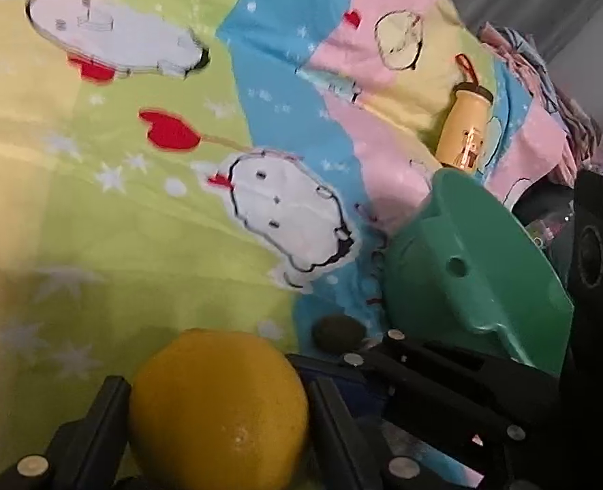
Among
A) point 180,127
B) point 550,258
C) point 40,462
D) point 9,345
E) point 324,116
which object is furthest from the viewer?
point 550,258

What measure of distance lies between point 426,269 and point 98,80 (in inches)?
9.03

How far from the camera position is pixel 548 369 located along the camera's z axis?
0.305 meters

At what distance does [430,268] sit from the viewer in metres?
0.220

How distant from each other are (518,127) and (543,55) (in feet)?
2.862

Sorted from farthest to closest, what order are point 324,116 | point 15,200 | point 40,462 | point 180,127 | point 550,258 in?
point 550,258
point 324,116
point 180,127
point 15,200
point 40,462

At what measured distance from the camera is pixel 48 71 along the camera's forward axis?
8.05 inches

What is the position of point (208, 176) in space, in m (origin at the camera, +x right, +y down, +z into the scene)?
(-0.053, -0.040, 0.234)

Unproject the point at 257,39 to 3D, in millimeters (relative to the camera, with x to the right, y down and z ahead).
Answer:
(-43, -249, 460)

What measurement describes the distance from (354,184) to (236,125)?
11.4 centimetres

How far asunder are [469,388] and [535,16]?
1.510m

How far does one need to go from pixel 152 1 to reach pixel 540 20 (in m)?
1.375

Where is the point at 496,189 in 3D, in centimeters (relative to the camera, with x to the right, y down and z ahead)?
(40.8, -12.0, 79.8)

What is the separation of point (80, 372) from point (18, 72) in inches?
7.24

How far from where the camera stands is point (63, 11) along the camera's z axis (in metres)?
0.259

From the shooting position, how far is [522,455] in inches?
4.00

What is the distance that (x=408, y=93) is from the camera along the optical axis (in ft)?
1.882

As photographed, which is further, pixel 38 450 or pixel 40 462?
pixel 38 450

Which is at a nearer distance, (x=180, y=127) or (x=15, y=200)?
(x=15, y=200)

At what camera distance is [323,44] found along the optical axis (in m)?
0.489

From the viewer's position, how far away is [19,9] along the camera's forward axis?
0.226 meters

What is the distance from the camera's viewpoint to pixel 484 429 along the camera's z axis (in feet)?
0.374

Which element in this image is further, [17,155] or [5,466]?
[17,155]
